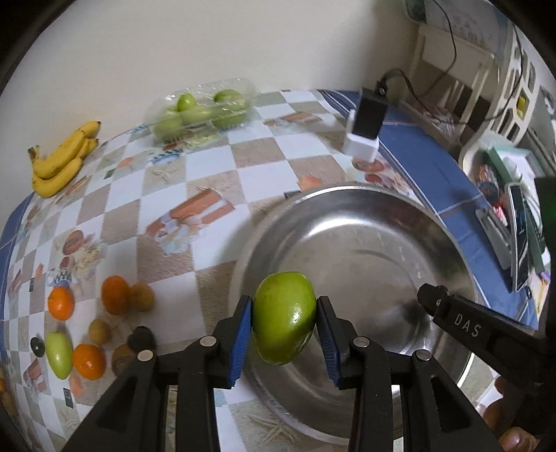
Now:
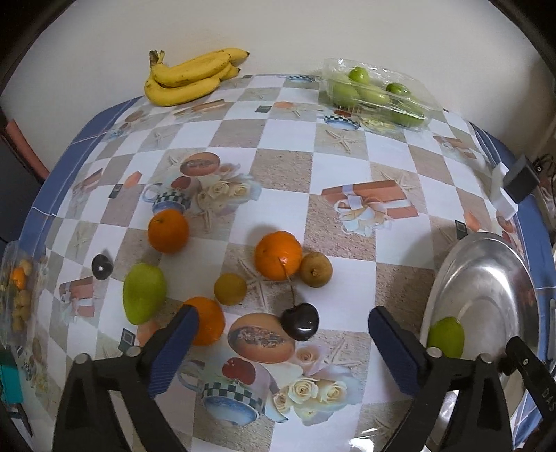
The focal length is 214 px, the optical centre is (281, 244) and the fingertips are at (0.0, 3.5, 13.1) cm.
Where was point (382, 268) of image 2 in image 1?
[201, 274]
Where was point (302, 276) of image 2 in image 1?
[132, 306]
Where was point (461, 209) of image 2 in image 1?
[294, 178]
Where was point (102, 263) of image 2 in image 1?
[36, 344]
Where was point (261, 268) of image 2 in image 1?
[109, 310]
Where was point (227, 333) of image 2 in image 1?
[110, 366]
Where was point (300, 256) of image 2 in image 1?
[125, 290]
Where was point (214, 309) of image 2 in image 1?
[92, 350]
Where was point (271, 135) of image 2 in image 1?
[113, 196]
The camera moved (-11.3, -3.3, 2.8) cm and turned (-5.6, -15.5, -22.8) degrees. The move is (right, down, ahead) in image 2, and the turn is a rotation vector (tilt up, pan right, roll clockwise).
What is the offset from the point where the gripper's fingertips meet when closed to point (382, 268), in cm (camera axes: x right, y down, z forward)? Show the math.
In image 1: (201, 274)
Lens distortion: too large to triangulate
Estimated depth ≈ 17.3 cm
Right of the camera ≈ 8.9 cm
Down from the camera ≈ 2.1 cm
Offset = (right, down, depth) − fingertips = (8.9, 2.1, 17.3) − (0.0, 3.5, 13.1) = (8.9, -1.4, 4.2) cm
Between the fingers? no
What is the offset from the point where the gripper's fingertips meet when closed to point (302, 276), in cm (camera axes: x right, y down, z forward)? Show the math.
In image 1: (132, 306)
Lens distortion: too large to triangulate
Estimated depth ≈ 15.7 cm
Right of the camera = (x − centre x) × depth ÷ focal length = (302 − 281) × 15.7 ÷ 214 = 1.5 cm
Down from the camera = (y − centre y) × depth ÷ focal length = (276 − 244) × 15.7 ÷ 214 = 2.3 cm
Offset = (right, down, depth) − fingertips = (1.5, 2.3, 15.7) − (0.0, 3.5, 13.1) = (1.5, -1.2, 2.6) cm
Between the fingers? no
